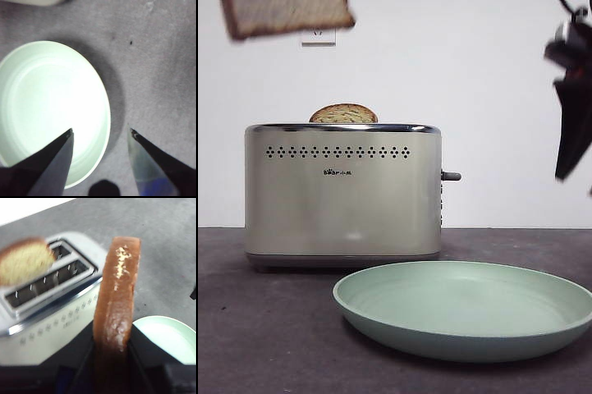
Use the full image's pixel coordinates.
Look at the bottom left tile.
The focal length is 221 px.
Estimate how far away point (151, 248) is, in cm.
70.6
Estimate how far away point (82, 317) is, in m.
0.39
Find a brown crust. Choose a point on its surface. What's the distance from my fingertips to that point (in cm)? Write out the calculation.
Where the fingertips would meet: at (110, 322), depth ≈ 13.3 cm
Brown crust: at (117, 292), depth ≈ 9.7 cm
Forward = object depth − fingertip depth = 9.7 − 13.3 = -3.6 cm
Right of the fingertips ≈ 0.3 cm
Down from the fingertips ≈ -2.0 cm
Total distance = √(forward² + right² + down²) = √((-3.6)² + 0.3² + (-2.0)²) = 4.1 cm
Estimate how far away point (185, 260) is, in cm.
67.6
